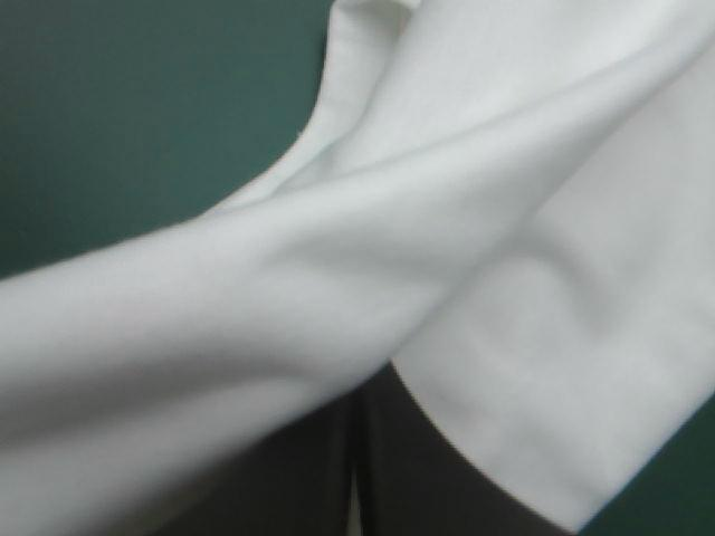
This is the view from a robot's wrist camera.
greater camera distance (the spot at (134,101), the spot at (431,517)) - the spot at (134,101)
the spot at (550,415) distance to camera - 129 mm
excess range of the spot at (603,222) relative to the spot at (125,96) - 24 mm
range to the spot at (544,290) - 137 mm
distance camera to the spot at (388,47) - 132 mm
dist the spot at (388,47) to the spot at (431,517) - 105 mm
